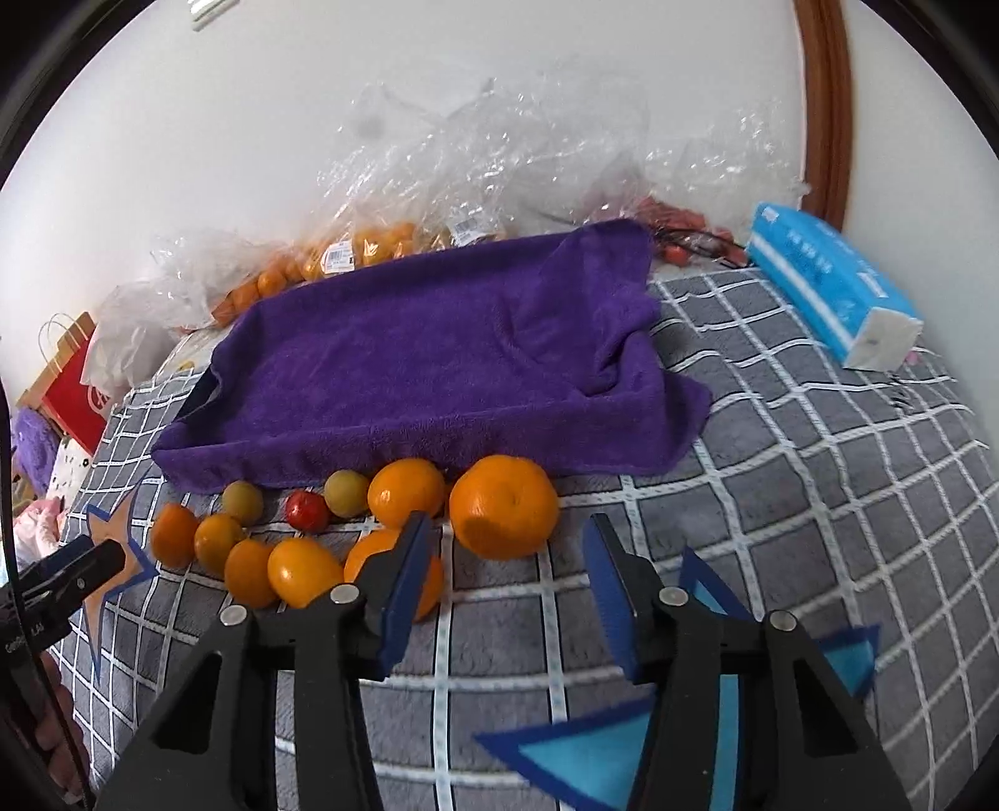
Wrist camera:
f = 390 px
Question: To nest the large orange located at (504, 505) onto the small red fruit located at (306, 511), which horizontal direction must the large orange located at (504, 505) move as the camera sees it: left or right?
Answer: left

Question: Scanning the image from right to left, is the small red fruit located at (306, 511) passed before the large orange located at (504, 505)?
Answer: no

